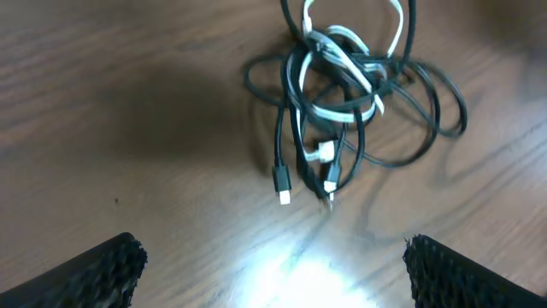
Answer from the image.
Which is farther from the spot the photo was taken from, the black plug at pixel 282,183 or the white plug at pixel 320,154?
I'd go with the white plug.
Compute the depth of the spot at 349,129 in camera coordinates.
Around 25.6 centimetres.
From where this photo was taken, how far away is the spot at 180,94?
I'd estimate 23.6 centimetres.
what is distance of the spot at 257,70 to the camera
Estimated at 24.9 centimetres.
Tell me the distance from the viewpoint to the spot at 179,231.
The camera is 22.5 centimetres from the spot at 179,231.
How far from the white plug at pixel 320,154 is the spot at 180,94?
roughly 13.0 centimetres
